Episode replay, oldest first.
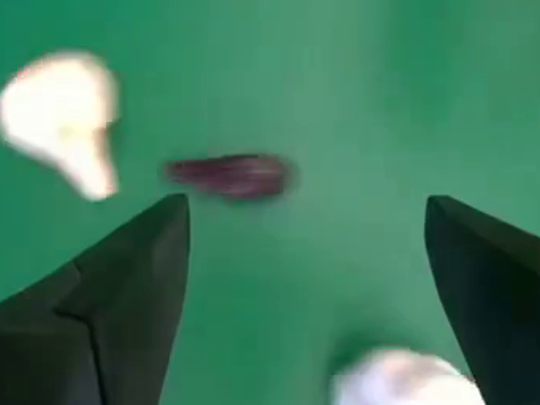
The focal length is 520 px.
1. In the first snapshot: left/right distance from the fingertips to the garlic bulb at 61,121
left 94 millimeters
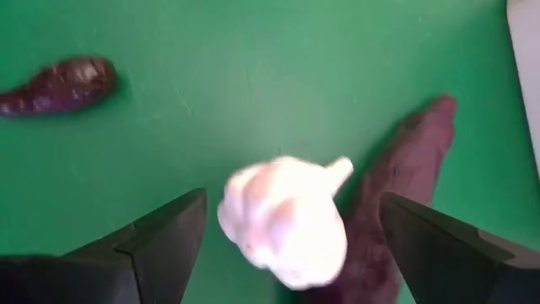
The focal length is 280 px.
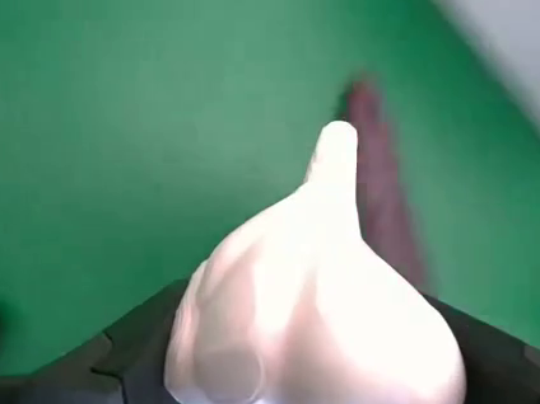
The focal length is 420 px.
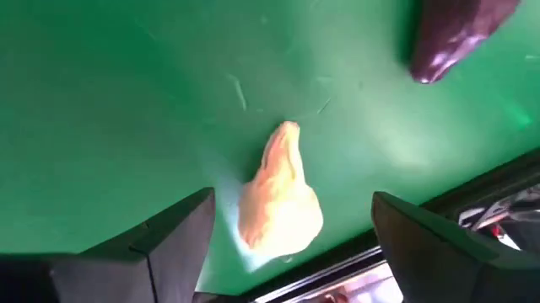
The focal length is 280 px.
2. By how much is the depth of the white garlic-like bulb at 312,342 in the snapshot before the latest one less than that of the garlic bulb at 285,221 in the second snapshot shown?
24 millimeters
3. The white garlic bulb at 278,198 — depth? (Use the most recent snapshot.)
around 122 millimeters
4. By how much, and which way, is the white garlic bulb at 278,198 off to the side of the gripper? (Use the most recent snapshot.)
left 7 millimeters
